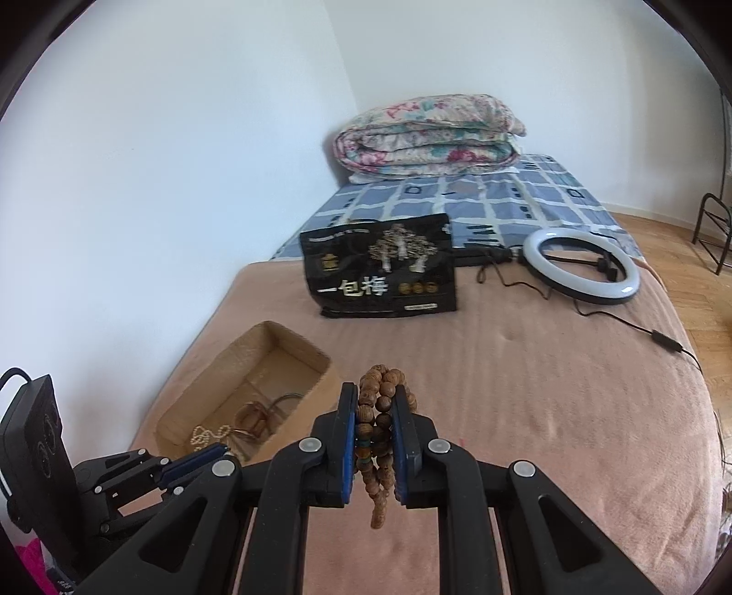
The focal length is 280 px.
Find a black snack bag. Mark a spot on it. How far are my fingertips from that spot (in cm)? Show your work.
Where the fingertips would meet: pixel (370, 395), depth: about 12.9 cm
Black snack bag: pixel (379, 269), depth: about 42.0 cm
Forward = object depth - fingertip depth = 42.0 - 12.9 = 29.1 cm
Right of the fingertips: about 1.6 cm
Down from the fingertips: about -10.8 cm
Distance = sqrt(forward^2 + right^2 + down^2) = sqrt(29.1^2 + 1.6^2 + (-10.8)^2) = 31.1 cm
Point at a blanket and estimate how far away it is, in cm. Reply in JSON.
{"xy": [438, 135], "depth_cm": 86.3}
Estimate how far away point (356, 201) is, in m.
0.94
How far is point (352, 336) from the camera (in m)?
0.44
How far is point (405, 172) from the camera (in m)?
1.00
